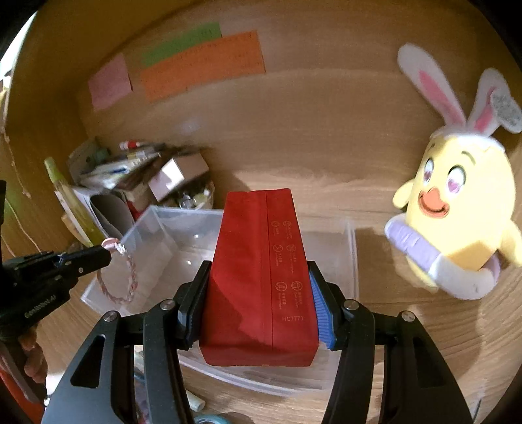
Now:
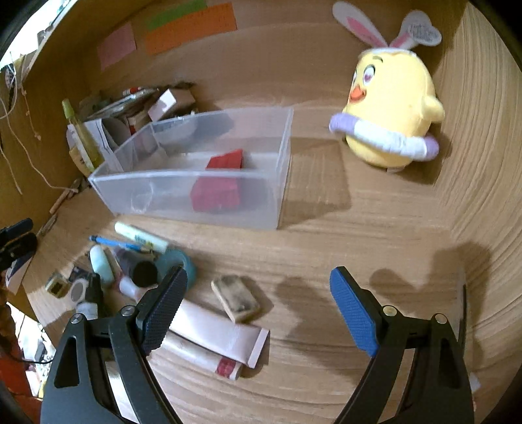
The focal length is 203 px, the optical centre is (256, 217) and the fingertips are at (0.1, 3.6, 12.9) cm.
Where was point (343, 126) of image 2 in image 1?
[415, 255]
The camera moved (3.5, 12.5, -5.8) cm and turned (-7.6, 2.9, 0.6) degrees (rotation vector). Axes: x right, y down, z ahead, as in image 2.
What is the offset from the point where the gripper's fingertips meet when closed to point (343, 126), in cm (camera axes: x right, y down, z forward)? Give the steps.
In image 1: (415, 255)
Lens distortion: too large to triangulate
Estimated depth ~ 21.1 cm
Right of the camera ~ 10.4 cm
Down from the camera ~ -11.0 cm
From the fingertips = (right, down, depth) - fingertips = (10.4, -11.0, 21.1) - (0.1, 3.6, 12.9) = (10.3, -14.6, 8.2) cm
Between the fingers? no
